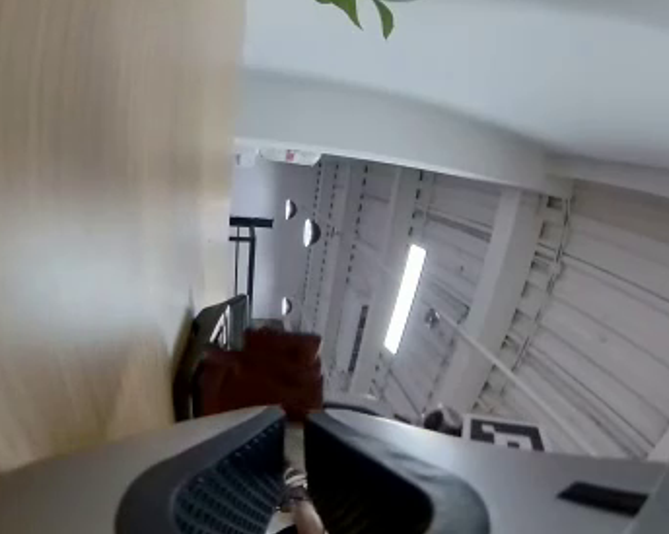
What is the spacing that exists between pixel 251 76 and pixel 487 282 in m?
2.124

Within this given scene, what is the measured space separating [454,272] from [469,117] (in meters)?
1.928

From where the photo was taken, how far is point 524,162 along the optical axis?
156.0 centimetres

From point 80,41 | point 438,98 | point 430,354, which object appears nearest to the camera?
point 80,41

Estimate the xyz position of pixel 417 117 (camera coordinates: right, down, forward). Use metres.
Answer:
(0.399, -0.693, 1.282)

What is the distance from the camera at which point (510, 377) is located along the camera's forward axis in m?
1.895

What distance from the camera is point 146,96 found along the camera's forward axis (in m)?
0.086

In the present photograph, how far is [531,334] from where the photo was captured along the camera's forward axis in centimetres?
212.8

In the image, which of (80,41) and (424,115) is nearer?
(80,41)

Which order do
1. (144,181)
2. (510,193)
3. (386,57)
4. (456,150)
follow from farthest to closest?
(510,193), (456,150), (386,57), (144,181)

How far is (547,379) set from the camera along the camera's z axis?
1942 millimetres

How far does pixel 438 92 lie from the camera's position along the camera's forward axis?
100.4 centimetres

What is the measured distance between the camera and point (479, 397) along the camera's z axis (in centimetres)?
257.5

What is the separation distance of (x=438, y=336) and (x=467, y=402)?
0.728m

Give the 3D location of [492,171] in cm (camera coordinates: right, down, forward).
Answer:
(88.9, -52.0, 152.7)

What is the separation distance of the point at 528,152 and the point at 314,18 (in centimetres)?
154.8

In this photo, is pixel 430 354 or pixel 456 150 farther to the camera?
pixel 430 354

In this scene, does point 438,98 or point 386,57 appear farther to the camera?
point 438,98

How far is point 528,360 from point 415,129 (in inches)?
78.38

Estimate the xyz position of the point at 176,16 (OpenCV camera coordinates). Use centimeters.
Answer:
(-6.8, -11.6, 9.6)

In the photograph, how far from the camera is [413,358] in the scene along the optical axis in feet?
11.165

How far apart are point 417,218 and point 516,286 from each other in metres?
1.625

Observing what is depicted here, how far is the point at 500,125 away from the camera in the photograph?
1296mm
